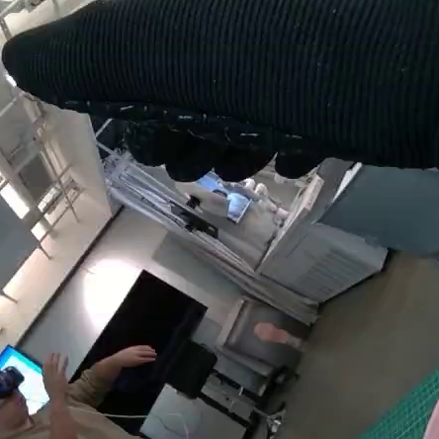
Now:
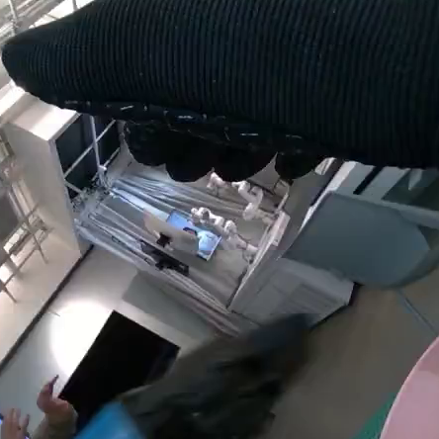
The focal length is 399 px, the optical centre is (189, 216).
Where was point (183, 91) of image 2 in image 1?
on the gripper
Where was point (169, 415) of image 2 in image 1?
moved
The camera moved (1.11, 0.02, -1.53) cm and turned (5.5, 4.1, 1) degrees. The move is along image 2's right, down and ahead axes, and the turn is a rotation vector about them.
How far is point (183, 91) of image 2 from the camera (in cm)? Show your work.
Same point in image 1: it moves with the camera, so can't triangulate
Depth by eye ≈ 7.5 cm
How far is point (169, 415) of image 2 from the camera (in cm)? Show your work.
Same point in image 1: it moved, so can't triangulate
Depth by eye ≈ 17.0 cm
